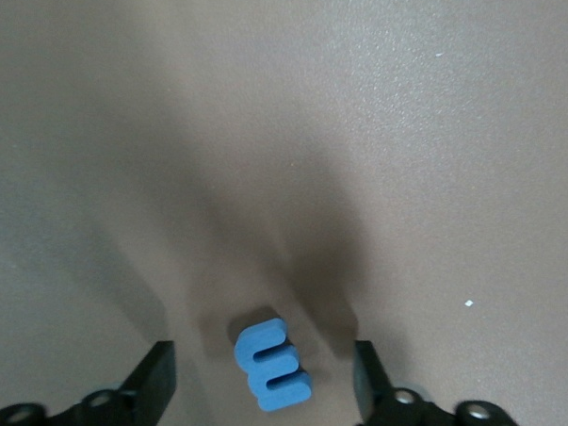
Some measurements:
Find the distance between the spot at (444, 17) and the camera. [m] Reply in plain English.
It's roughly 0.128 metres from the lens.

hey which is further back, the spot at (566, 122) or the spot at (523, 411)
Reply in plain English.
The spot at (523, 411), I'd say.

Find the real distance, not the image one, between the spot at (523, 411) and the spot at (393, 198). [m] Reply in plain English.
They're about 0.111 metres apart.

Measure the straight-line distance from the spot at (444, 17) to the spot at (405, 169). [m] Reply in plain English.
The distance is about 0.054 metres.

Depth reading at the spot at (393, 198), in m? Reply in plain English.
Roughly 0.141 metres from the viewpoint.

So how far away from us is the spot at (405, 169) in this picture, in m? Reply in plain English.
I'd estimate 0.139 metres.

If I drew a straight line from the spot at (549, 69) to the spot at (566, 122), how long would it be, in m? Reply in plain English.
Just about 0.020 metres.

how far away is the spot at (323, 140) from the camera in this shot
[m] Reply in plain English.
0.139 metres from the camera.

